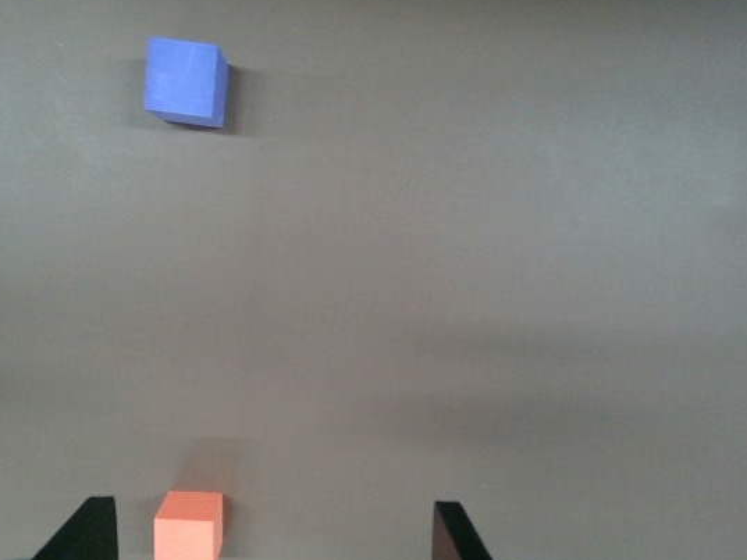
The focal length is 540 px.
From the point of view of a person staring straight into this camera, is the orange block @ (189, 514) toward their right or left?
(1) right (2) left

(1)

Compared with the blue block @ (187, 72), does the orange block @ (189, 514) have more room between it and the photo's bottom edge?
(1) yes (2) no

(2)

